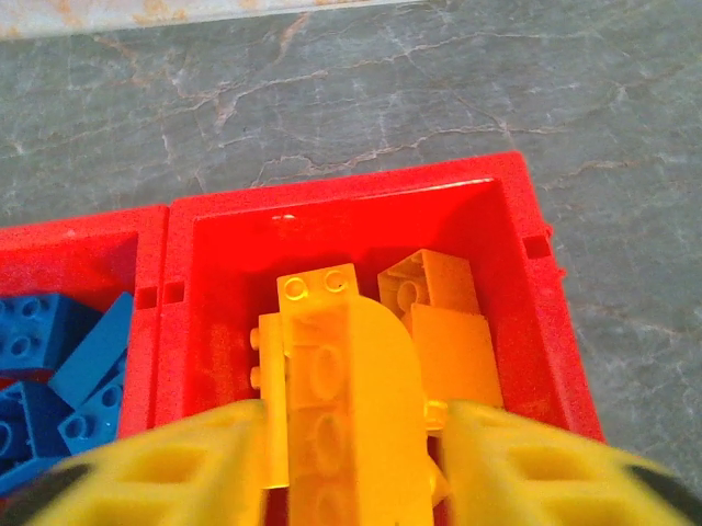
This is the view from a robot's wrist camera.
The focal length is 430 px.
what is distance of the spot at pixel column 121, row 184 to the camera
Reply in plain English.
In camera coordinates, the spot at pixel column 121, row 184 has a depth of 253 mm.
Which is more close to camera, the spot at pixel column 622, row 283 or the spot at pixel column 227, row 75? Reply in plain English.
When the spot at pixel column 622, row 283 and the spot at pixel column 227, row 75 are compared by distance to the camera, the closer is the spot at pixel column 622, row 283.
How far into the scene is the spot at pixel column 14, row 321, counting from the camera? Reply in plain English.
The camera depth at the spot at pixel column 14, row 321 is 177 mm.
What distance is the spot at pixel column 652, row 153 from the camera at? Reply in plain English.
The spot at pixel column 652, row 153 lies at roughly 219 mm from the camera.
